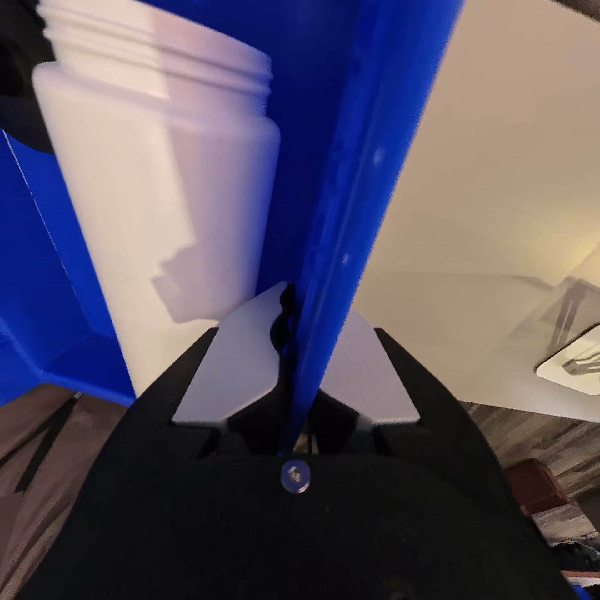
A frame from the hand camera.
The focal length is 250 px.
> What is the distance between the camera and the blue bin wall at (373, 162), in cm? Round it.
Approximately 5 centimeters.
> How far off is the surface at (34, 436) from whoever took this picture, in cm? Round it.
It's about 40 centimeters away.
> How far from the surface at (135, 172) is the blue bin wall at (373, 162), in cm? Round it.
Around 7 centimeters.
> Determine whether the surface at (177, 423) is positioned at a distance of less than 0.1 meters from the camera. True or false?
True.
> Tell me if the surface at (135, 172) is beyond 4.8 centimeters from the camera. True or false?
True.
